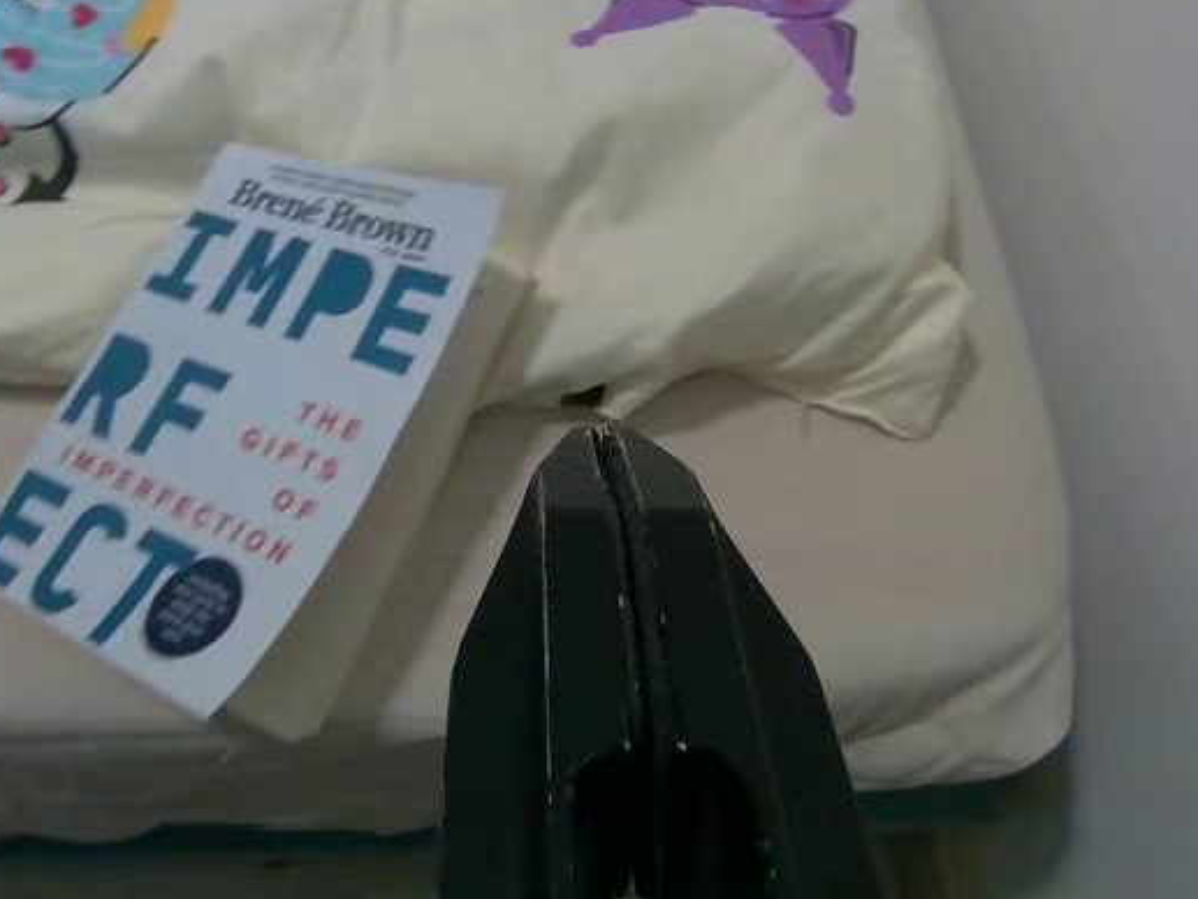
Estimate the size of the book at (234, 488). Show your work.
Physical size ≈ 19.5 cm
Edges: (125, 670), (420, 179)
Apparent size = √((420 − 125)² + (670 − 179)²) = 573 px
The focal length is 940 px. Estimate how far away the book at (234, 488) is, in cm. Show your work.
Depth = focal length × physical size ÷ apparent size = 940 × 19.5 ÷ 573 = 32.0 cm
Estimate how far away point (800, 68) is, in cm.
39.2
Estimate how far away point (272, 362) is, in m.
0.333
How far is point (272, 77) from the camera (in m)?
0.397
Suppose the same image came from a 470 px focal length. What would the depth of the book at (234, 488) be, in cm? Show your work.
Depth = focal length × physical size ÷ apparent size = 470 × 19.5 ÷ 573 = 16.0 cm
